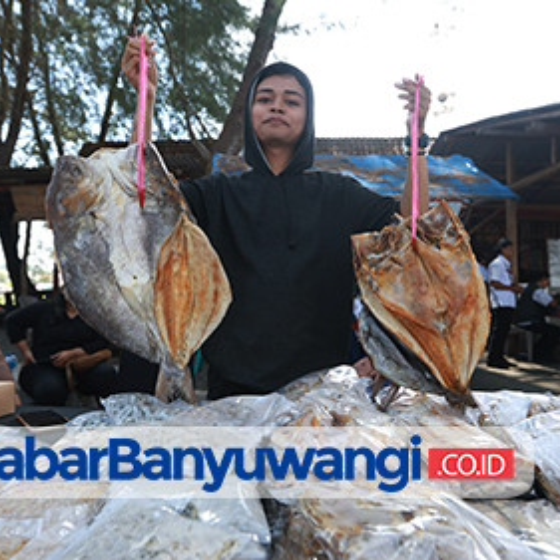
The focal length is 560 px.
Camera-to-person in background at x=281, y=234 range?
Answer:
1.421 m.
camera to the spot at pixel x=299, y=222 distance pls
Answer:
1.431 m.
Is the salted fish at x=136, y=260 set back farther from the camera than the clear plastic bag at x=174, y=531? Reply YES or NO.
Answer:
YES.
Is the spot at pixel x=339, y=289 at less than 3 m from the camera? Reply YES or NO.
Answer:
YES.
